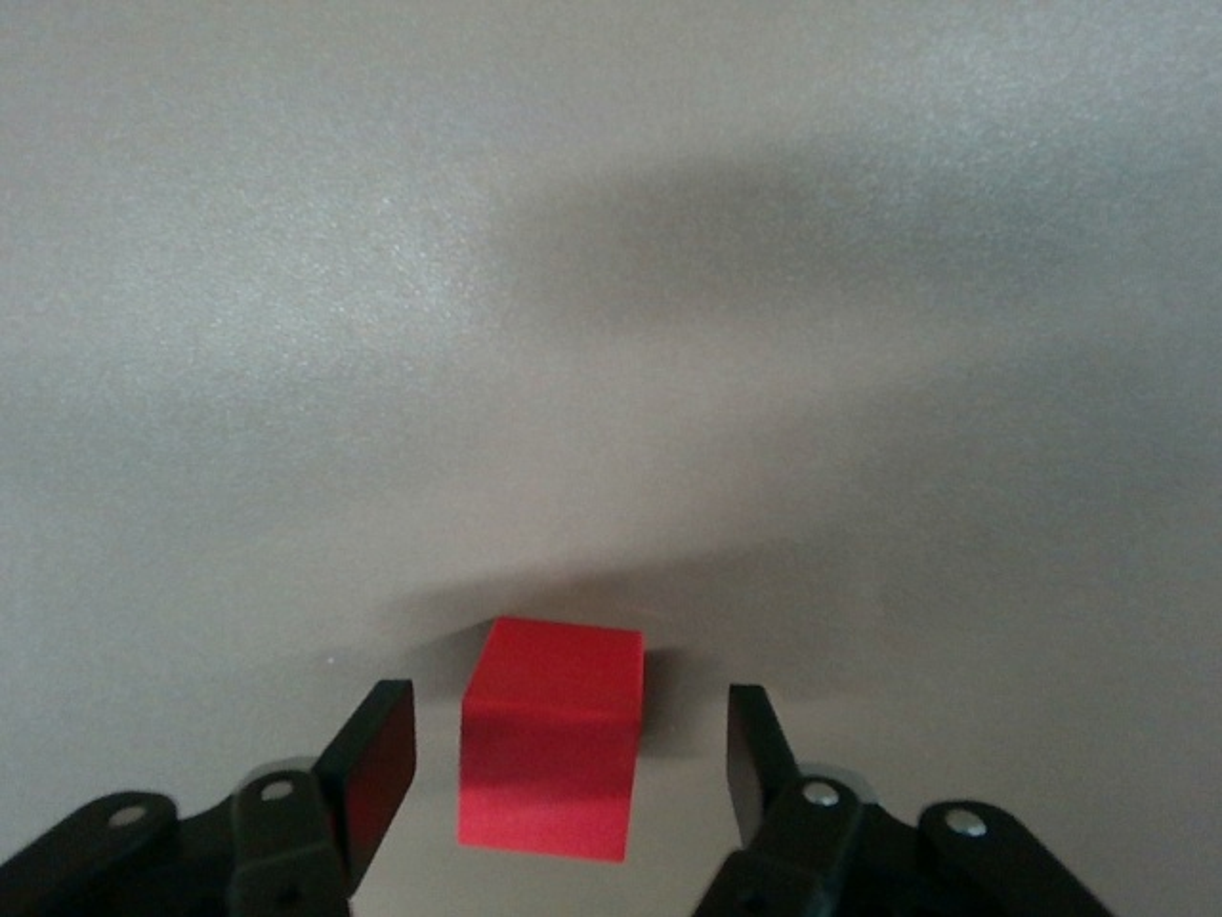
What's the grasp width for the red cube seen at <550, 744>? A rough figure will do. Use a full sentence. The breadth of the red cube seen at <550, 744> is about 4 cm.
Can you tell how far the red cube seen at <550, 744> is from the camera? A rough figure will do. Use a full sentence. The red cube seen at <550, 744> appears at a camera distance of 15 cm.
